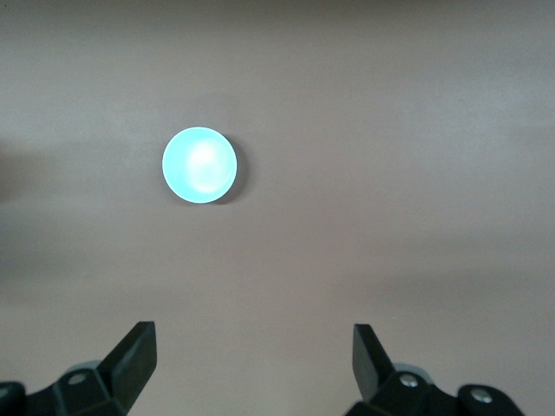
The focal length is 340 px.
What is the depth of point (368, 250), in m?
0.58
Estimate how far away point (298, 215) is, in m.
0.57
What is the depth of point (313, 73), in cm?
54.7
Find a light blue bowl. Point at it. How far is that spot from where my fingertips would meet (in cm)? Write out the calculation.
Where the fingertips would meet: at (257, 331), depth ≈ 16.4 cm
Light blue bowl: at (199, 160), depth ≈ 56.2 cm
Ahead = object depth − fingertip depth = 56.2 − 16.4 = 39.8 cm
Right of the fingertips ≈ -12.3 cm
Down from the fingertips ≈ -14.1 cm
Straight-line distance = √(ahead² + right² + down²) = √(39.8² + (-12.3)² + (-14.1)²) = 44.0 cm
